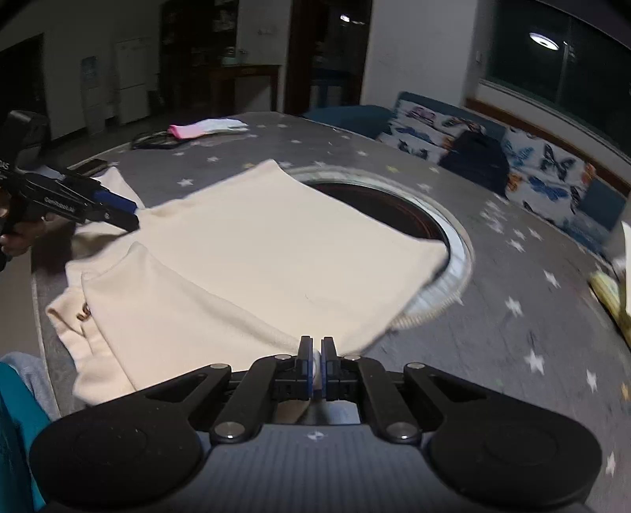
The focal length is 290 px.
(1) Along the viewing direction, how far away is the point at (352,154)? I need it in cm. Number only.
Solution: 53
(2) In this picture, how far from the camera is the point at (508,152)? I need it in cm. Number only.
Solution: 132
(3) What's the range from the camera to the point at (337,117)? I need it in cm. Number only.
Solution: 141
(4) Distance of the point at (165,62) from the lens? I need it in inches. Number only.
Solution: 127
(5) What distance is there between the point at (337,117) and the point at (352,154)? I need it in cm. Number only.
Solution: 106
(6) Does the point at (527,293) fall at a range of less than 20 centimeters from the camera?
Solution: No
